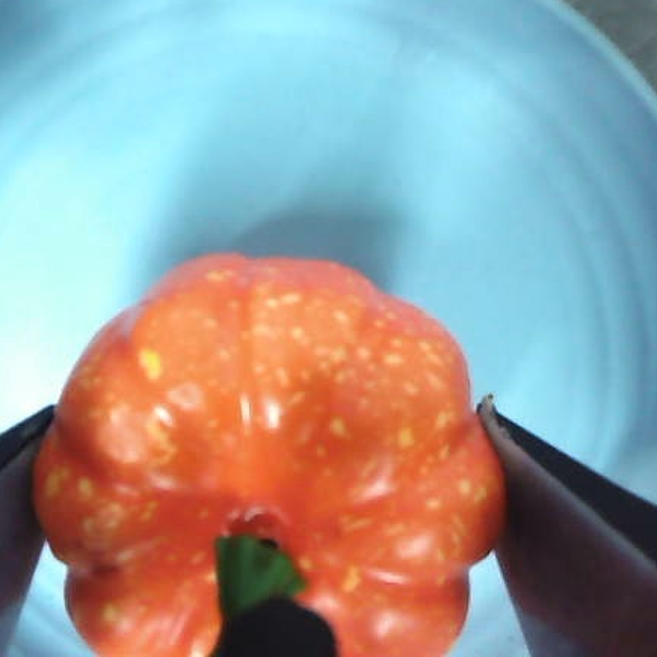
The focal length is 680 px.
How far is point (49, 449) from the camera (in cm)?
10.6
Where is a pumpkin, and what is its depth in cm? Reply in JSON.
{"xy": [265, 447], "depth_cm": 9.3}
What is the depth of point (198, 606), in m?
0.095
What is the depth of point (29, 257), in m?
0.165
